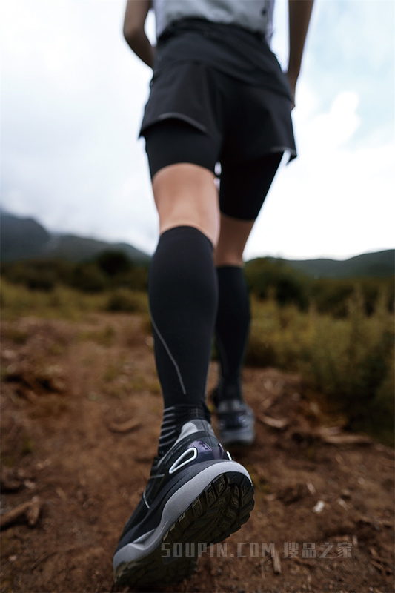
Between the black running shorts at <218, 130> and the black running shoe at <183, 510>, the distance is 65.6 centimeters.
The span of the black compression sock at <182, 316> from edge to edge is 10.2 centimeters.
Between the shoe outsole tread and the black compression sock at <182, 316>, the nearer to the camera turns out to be the shoe outsole tread.
